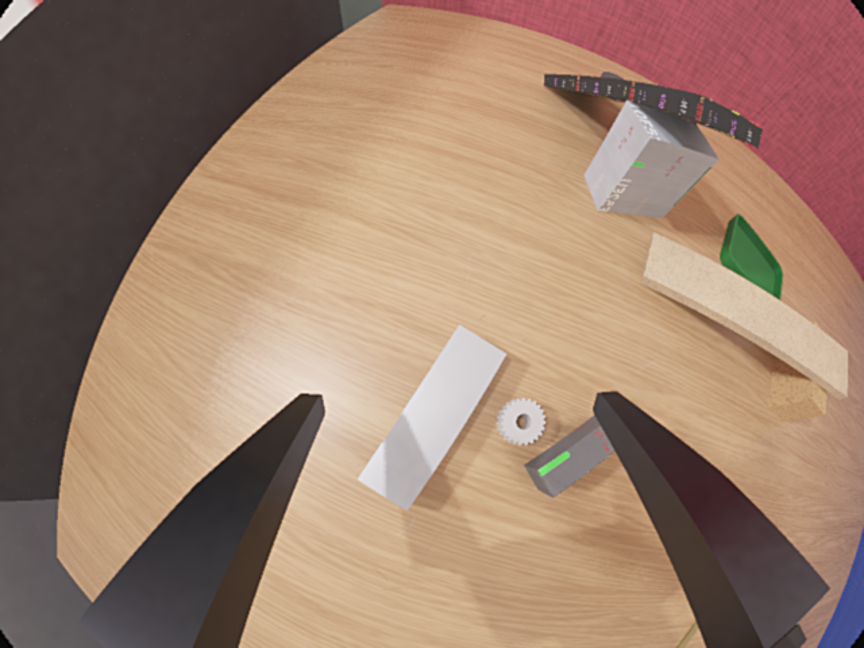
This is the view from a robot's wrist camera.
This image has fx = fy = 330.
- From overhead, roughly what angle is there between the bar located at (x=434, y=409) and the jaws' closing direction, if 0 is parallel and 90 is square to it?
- 58°
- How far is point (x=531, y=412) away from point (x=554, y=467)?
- 4cm
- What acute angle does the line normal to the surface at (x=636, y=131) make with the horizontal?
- 1°
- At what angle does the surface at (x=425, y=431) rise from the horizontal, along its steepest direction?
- 0°
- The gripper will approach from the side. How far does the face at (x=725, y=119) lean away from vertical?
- 32°
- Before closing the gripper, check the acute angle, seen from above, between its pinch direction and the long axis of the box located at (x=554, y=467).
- 29°
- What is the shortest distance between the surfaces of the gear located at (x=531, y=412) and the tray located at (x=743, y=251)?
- 25cm
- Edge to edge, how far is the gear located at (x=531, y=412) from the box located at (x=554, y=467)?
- 1cm
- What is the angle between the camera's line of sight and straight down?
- 17°
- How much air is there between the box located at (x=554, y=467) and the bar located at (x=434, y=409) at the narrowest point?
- 5cm
